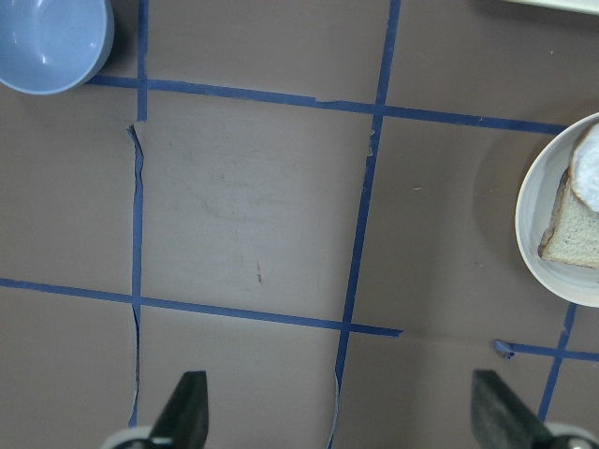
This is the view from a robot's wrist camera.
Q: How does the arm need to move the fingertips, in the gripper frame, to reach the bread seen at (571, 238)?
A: 25.3 centimeters to the right / 1.5 centimeters up / 27.6 centimeters forward
